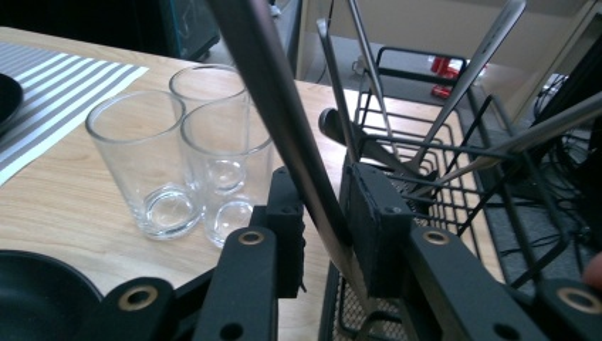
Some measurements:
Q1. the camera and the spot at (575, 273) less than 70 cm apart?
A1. no

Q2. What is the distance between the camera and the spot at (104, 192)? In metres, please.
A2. The spot at (104, 192) sits 0.293 m from the camera.

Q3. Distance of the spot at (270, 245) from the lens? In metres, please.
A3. The z-distance from the camera to the spot at (270, 245) is 0.068 m.

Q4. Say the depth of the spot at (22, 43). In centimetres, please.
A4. The z-distance from the camera to the spot at (22, 43) is 50.1 cm.

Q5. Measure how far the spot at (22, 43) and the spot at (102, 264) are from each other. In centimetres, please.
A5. The direct distance between the spot at (22, 43) and the spot at (102, 264) works out to 48.6 cm.

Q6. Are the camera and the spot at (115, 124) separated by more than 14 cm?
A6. yes

